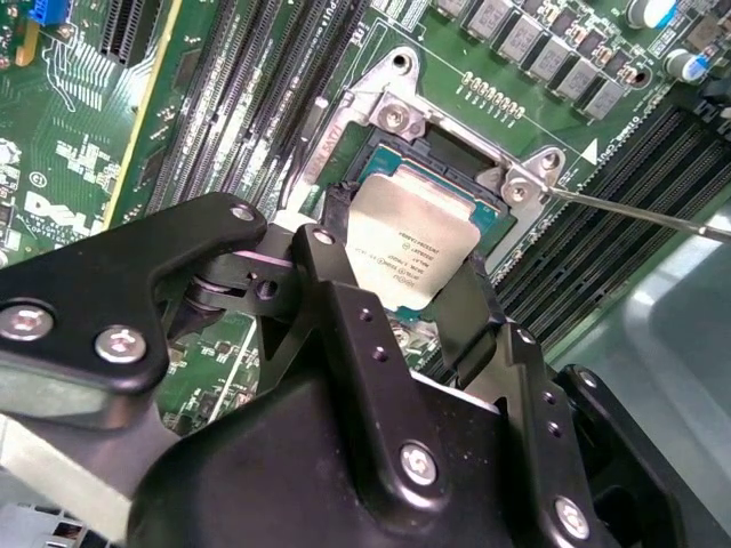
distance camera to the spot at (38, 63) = 0.125m
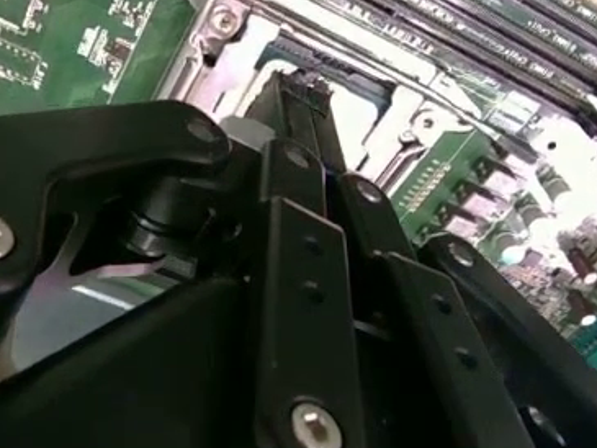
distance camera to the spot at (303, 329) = 0.077m
